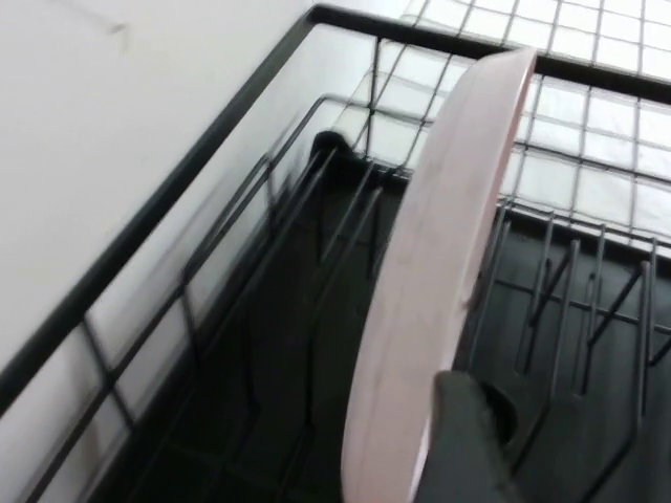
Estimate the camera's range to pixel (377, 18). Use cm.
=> 32.7 centimetres
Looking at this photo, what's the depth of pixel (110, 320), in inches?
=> 9.9 inches
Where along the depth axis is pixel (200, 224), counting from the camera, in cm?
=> 30.4 centimetres
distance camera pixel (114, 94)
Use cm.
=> 21.1 centimetres
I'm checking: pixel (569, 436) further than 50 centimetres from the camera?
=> no
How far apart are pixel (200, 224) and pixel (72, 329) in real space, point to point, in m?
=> 0.097 metres
